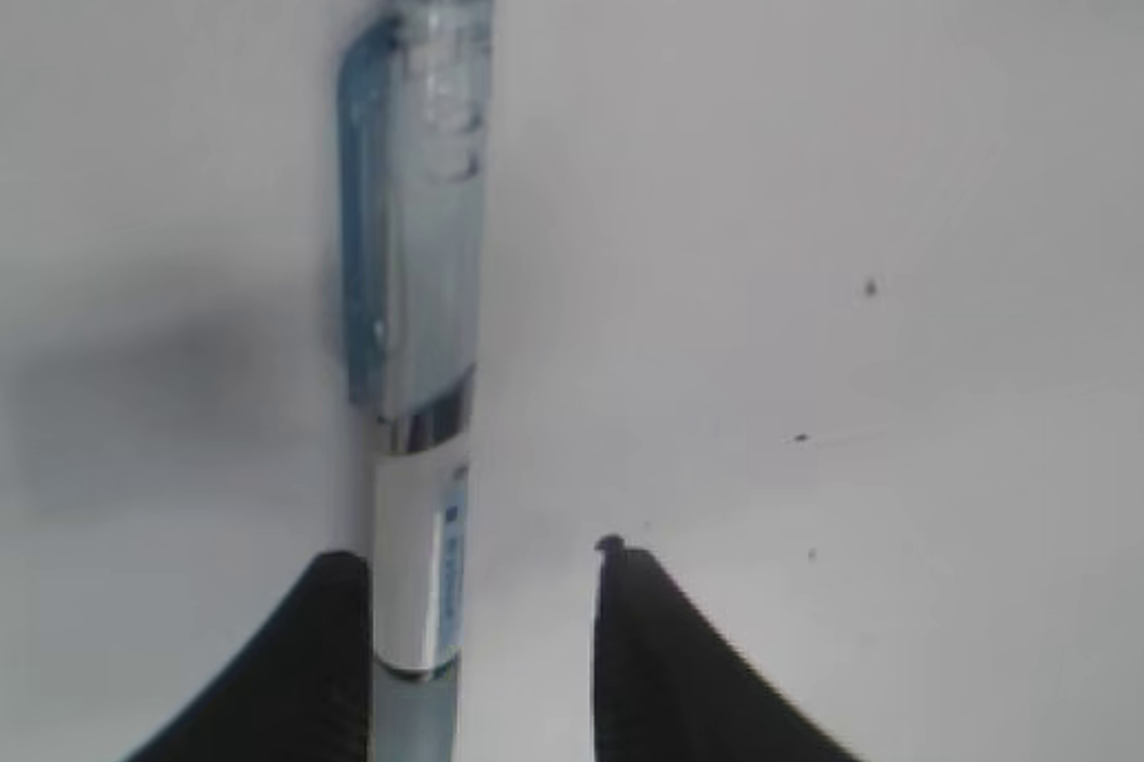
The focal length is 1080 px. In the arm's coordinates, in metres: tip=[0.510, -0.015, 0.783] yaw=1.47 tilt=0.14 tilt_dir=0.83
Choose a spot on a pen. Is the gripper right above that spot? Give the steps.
Pen: pixel (414, 425)
Going straight down, the gripper lands at: (471, 550)
Gap right in the picture ≈ -0.007 m
Gap up in the picture ≈ 0.018 m
Picture right, in the arm's axes = (cos(yaw), sin(yaw)) = (cos(1.47), sin(1.47)) = (0.101, 0.995)
Picture up, in the arm's axes = (-sin(yaw), cos(yaw)) = (-0.995, 0.101)
Move = gap right × picture right + gap up × picture up = -0.007 × (0.101, 0.995) + 0.018 × (-0.995, 0.101) = (-0.019, -0.005) m
New position = tip + move = (0.510, -0.015) + (-0.019, -0.005) = (0.491, -0.020) m
Distance to move = √((-0.019)² + (-0.005)²) = 0.01965 m
Lined up (within 0.02 m)? 0.01965 < 0.02, so yes
